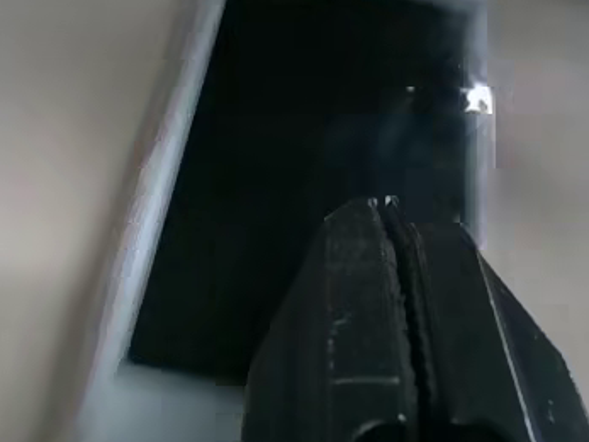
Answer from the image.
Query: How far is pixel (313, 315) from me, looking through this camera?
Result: 6.6cm
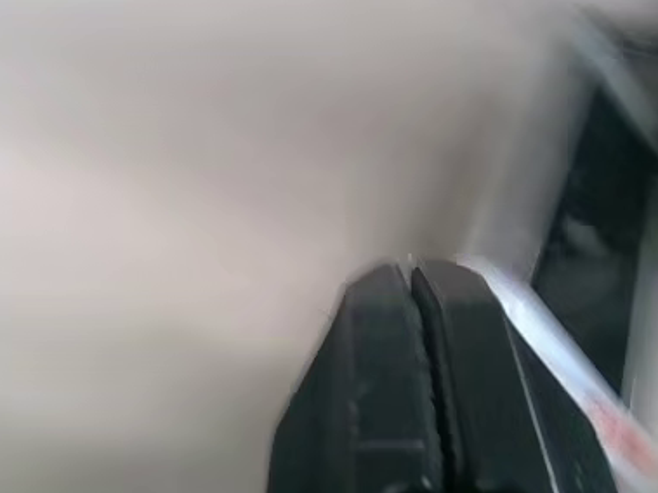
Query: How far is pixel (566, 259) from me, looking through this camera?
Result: 16.5cm
